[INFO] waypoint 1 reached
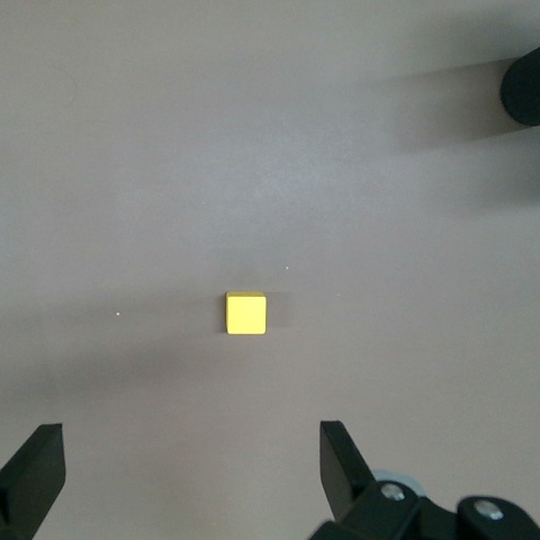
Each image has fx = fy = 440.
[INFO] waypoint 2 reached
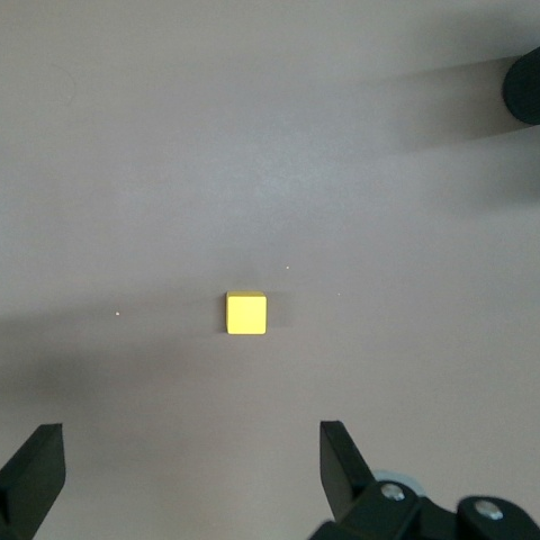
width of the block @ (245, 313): 2.1 in
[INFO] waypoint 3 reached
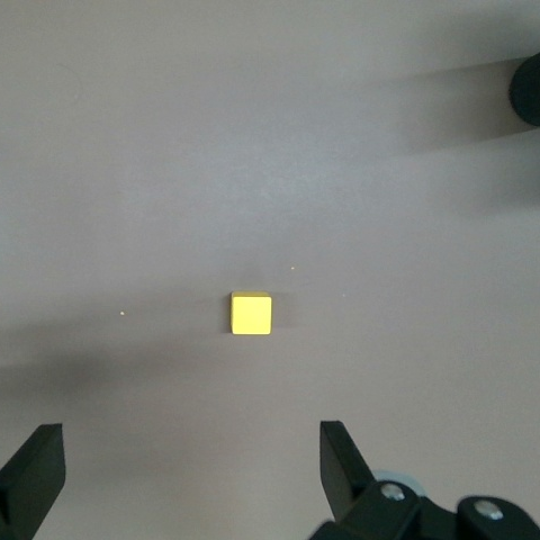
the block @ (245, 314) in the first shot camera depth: 22.7 in
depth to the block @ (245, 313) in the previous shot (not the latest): 22.5 in
